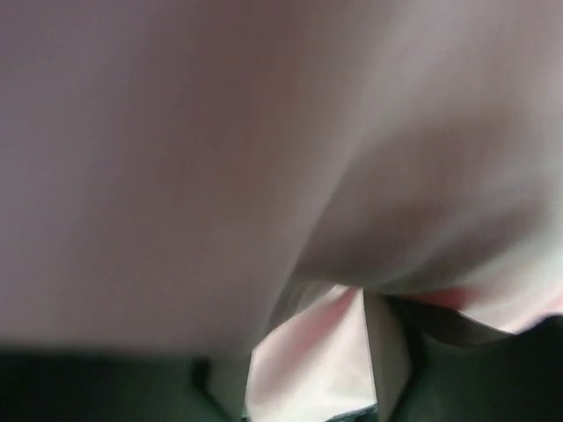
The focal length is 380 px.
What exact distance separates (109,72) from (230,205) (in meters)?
0.032

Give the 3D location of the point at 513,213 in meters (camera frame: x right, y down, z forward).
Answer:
(0.072, 0.001, 0.112)

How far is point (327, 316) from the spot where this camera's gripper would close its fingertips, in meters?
0.035

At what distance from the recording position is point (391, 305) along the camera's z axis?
0.088m

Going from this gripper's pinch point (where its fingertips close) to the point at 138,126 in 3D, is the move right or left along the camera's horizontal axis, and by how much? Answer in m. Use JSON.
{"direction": "left", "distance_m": 0.038}

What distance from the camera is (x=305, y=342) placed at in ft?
0.394

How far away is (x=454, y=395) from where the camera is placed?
0.052 m

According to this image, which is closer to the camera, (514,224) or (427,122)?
(427,122)

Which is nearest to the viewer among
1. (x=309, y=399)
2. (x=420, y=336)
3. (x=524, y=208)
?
(x=420, y=336)

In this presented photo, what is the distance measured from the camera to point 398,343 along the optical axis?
0.248ft

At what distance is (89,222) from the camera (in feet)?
0.245

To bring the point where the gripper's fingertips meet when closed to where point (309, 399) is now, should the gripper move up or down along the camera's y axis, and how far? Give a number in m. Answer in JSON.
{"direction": "down", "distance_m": 0.052}

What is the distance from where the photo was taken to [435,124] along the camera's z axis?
91 mm

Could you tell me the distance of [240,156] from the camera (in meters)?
0.077

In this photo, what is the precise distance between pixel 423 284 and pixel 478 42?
67 mm

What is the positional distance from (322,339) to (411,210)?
2.05 inches

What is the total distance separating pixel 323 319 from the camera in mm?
117

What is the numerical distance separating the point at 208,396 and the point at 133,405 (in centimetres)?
2.4

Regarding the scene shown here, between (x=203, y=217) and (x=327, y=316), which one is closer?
(x=203, y=217)

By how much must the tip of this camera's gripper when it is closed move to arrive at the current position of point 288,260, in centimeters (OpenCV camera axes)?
(-1.0, -0.7, -5.8)

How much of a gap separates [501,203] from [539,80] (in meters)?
0.035

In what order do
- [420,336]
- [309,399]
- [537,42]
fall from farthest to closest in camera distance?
[309,399] > [537,42] > [420,336]

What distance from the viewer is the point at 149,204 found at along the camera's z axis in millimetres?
75

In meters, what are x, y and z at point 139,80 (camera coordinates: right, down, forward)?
(-0.025, -0.023, 0.071)

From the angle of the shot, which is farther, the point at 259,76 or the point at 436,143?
the point at 436,143

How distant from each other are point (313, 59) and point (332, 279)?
0.191 feet

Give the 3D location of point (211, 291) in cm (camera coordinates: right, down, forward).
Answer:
(-1.5, 1.8, 8.4)
